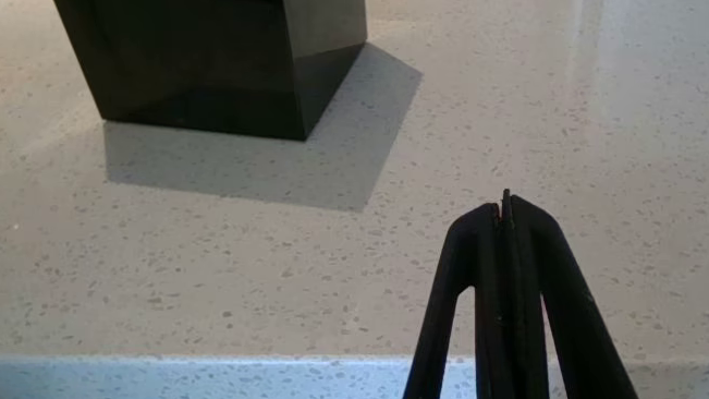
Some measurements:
Determine the additional camera distance of pixel (631, 35) over pixel (155, 185).
=> roughly 9.5 cm
Relative to the camera, is pixel (270, 188) nearer than pixel (90, 106)? Yes or no?
=> yes
Along the viewing direction, how far away is pixel (161, 170)?
=> roughly 39.9 cm
is pixel (512, 56) behind pixel (303, 16) depth-wise
Yes or no?
=> yes
How far is pixel (155, 185) from pixel (90, 106)?
=> roughly 10.4 cm
